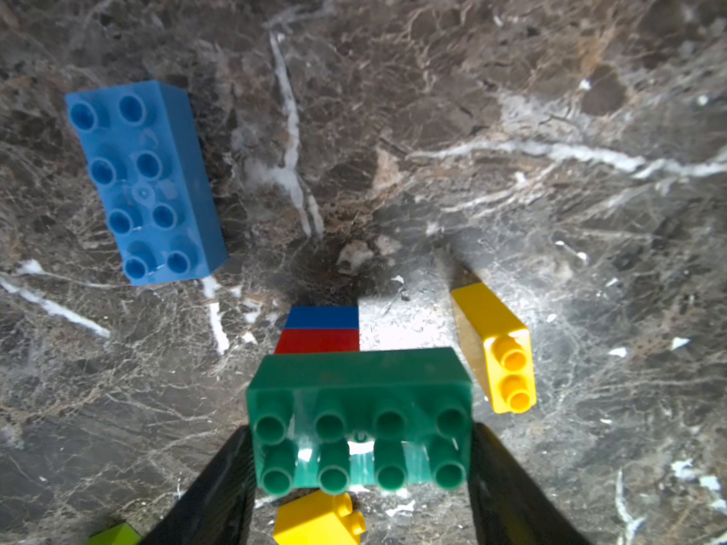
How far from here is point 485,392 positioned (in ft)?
0.401

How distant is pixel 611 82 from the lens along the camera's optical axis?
0.116 meters

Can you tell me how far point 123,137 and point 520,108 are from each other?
143mm

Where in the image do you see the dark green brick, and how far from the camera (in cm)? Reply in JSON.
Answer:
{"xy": [358, 378], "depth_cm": 8.6}

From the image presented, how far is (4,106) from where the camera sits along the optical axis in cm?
11.1

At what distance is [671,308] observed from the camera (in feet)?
0.485

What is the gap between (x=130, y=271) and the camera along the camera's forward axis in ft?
0.361

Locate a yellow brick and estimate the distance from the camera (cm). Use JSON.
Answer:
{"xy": [493, 339], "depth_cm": 10.7}

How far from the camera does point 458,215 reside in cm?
13.1

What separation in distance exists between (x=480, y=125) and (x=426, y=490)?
7.28 inches

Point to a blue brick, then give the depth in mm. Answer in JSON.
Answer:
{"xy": [321, 317], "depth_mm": 131}

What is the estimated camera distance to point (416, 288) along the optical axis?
0.463 feet

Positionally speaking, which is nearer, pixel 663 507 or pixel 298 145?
pixel 298 145

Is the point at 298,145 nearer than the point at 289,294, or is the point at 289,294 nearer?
the point at 298,145

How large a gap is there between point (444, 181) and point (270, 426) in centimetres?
10.4

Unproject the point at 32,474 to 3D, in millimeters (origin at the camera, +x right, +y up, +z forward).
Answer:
(-190, -109, 172)

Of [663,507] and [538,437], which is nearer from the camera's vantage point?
[538,437]

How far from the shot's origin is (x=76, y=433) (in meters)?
0.163

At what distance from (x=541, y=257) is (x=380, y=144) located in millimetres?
85

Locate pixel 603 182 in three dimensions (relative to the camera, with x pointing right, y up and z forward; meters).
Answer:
(0.099, 0.035, 0.128)
